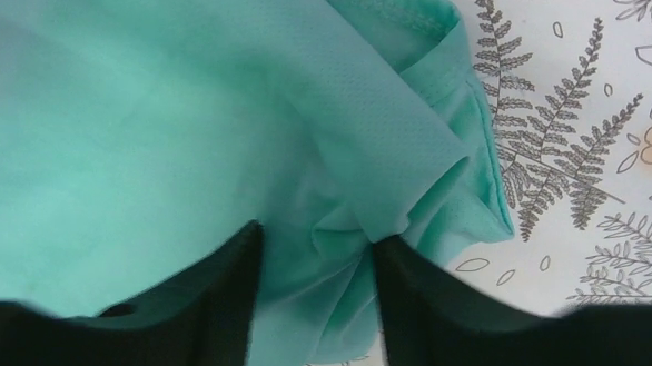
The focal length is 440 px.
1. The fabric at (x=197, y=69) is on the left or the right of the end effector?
Left
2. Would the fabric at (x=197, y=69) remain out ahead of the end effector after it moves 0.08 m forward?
No
